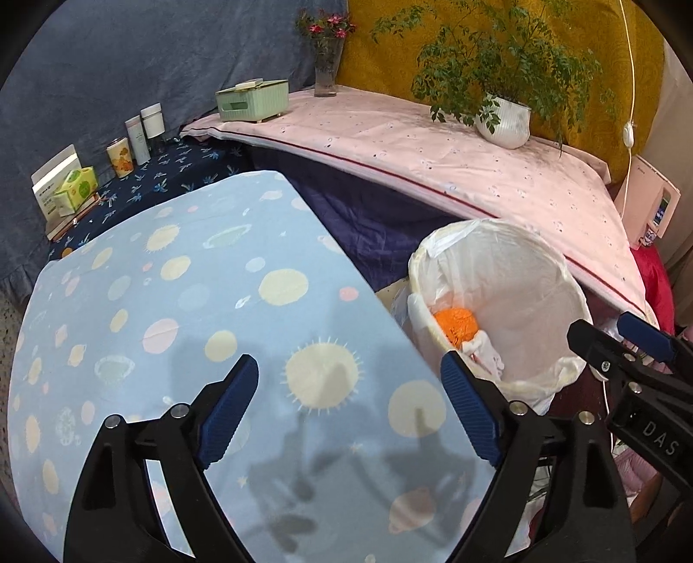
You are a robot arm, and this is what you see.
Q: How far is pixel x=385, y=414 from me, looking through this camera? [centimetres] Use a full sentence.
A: The camera is separated from pixel x=385, y=414 by 19.2 centimetres.
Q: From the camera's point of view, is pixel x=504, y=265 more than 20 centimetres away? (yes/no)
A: yes
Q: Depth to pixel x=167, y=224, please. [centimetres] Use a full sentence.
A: In camera coordinates, pixel x=167, y=224 has a depth of 36.5 centimetres.
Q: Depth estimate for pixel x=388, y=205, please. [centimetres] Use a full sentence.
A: The distance between the lens and pixel x=388, y=205 is 64.1 centimetres.
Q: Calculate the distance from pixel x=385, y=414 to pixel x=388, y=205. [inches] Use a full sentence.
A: The direct distance between pixel x=385, y=414 and pixel x=388, y=205 works out to 21.4 inches.
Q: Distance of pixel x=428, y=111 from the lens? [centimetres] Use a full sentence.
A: Pixel x=428, y=111 is at a depth of 76.6 centimetres.
